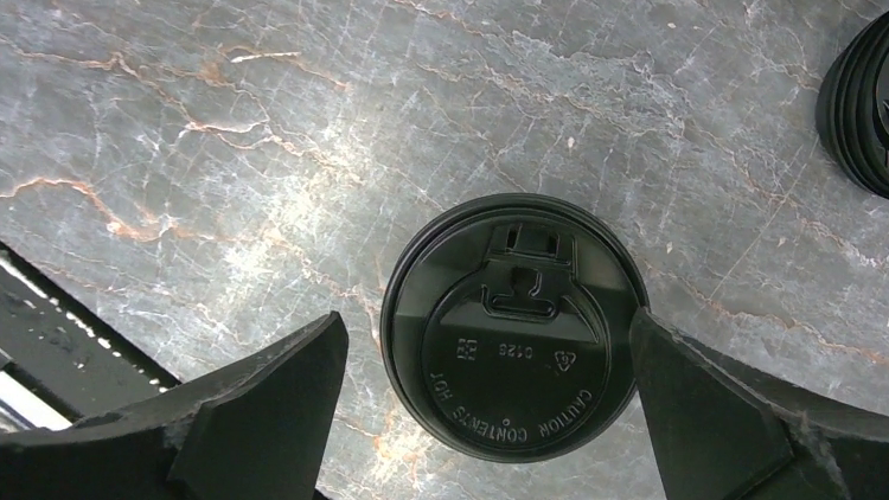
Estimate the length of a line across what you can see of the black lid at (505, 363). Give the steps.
True size: about 8.5 cm
Edges: (491, 458), (532, 194)
Size in the image = sqrt((532 - 491)^2 + (458 - 194)^2) = 267 px
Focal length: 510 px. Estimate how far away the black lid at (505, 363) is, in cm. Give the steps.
Depth = focal length * true size / size in the image = 510 * 8.5 / 267 = 16.2 cm
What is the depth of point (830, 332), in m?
0.26
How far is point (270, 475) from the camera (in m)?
0.10
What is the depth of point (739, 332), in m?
0.26
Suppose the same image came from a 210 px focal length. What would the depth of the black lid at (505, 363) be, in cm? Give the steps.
Depth = focal length * true size / size in the image = 210 * 8.5 / 267 = 6.7 cm
